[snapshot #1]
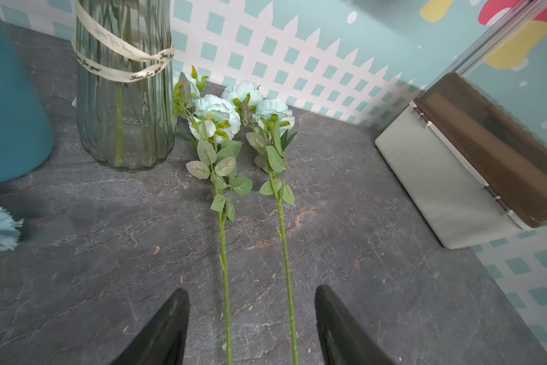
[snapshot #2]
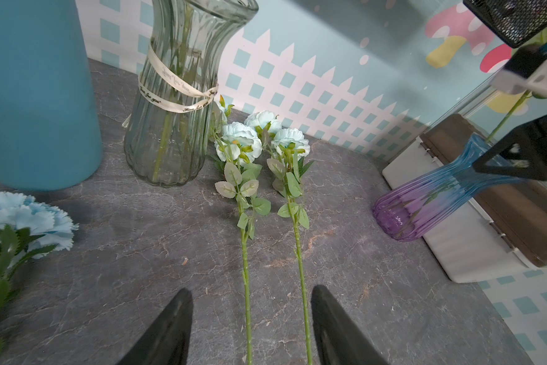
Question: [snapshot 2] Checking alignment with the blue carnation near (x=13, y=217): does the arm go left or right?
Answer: left

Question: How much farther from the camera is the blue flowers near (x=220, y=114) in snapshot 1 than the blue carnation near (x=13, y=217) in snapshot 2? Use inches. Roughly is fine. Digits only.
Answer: 6

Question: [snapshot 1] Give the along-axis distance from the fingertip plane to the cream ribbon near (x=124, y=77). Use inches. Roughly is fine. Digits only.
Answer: 5

